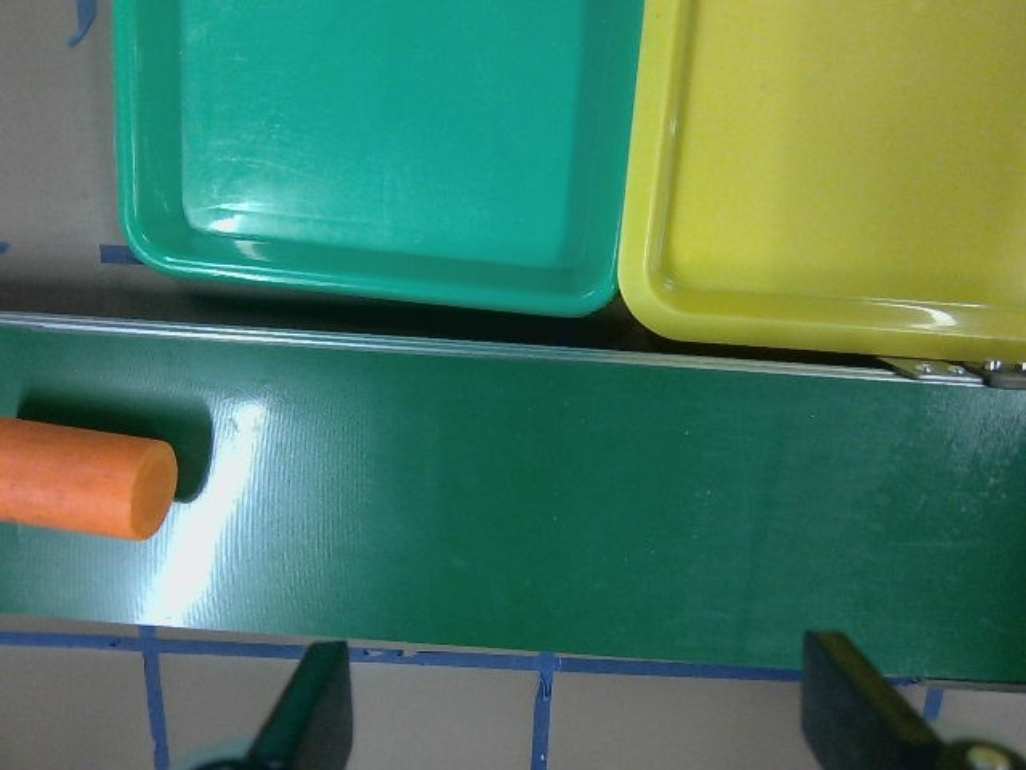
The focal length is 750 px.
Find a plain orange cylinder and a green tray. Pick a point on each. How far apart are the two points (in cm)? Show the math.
Plain orange cylinder: at (76, 480), depth ≈ 31.4 cm
Green tray: at (414, 151), depth ≈ 37.5 cm
Gap in the image plane ≈ 20.7 cm
Depth gap = 37.5 − 31.4 = 6.1 cm
Total distance = √(gap in the image plane² + depth gap²) = √(20.7² + 6.1²) = 21.6 cm
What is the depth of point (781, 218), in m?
0.378
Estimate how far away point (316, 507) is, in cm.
35.2
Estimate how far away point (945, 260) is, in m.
0.382
